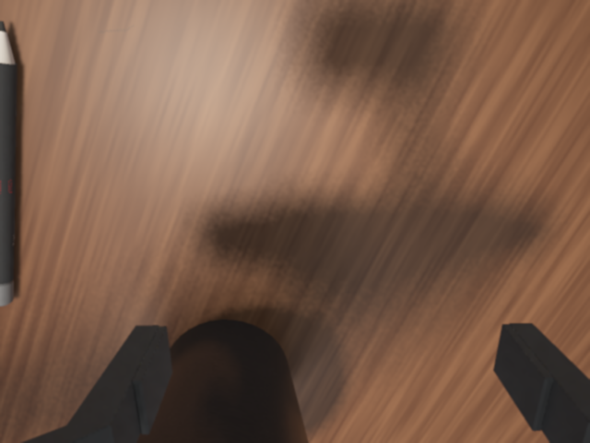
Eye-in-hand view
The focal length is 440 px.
What distance separates the spot at (367, 328) from the camera? Tell me briefly. Approximately 20.2 centimetres.
Estimate the camera's range to the spot at (206, 159). Tell me briefly. Maybe 17.3 centimetres.
What's farther from the viewpoint: the spot at (194, 48) or the spot at (185, 281)? Tell me briefly. Probably the spot at (185, 281).
Compute the norm of the vector from the spot at (404, 17) to the spot at (250, 176). Tell me briefly. Roughly 8.2 centimetres.
How far does the camera sit from the spot at (250, 176)? Answer in a sentence. It's roughly 17.6 centimetres from the lens.
